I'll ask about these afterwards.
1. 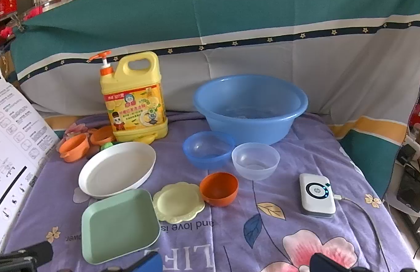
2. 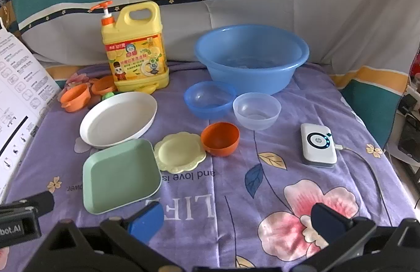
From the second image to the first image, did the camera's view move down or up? up
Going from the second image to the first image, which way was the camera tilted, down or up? up
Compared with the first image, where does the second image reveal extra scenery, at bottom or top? bottom
